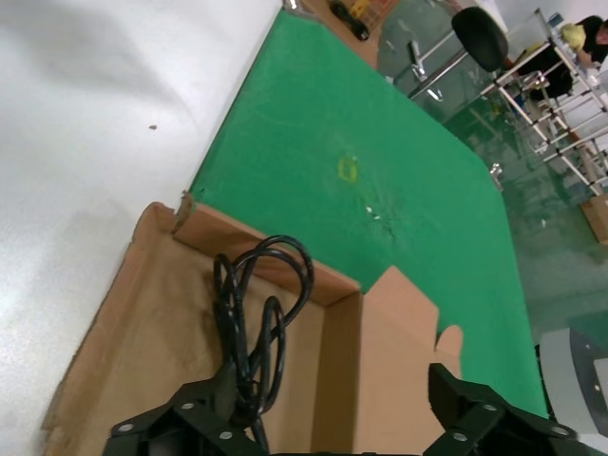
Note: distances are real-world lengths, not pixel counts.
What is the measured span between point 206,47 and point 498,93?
4.697m

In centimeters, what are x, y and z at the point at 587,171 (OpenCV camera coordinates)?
(341.9, -71.4, 446.8)

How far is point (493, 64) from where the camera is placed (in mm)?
1939

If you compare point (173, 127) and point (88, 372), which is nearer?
point (88, 372)

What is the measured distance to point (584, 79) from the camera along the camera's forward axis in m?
3.532

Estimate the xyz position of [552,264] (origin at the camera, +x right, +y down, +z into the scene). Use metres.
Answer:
(2.068, 0.289, 3.094)

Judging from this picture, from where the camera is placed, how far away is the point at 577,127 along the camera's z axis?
4088mm

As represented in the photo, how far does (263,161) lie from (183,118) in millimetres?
97

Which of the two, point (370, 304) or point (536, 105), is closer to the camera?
point (370, 304)

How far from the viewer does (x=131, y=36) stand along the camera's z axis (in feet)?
1.317

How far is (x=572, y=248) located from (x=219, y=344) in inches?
162.70

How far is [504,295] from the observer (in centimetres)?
63.4

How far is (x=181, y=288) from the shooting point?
12.05 inches

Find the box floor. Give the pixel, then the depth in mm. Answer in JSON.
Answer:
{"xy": [143, 332], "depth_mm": 275}

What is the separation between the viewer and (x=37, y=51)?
332mm

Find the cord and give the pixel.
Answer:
(252, 324)

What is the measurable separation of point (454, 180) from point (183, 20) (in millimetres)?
526

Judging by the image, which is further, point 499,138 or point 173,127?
point 499,138

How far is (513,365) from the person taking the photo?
55.7cm
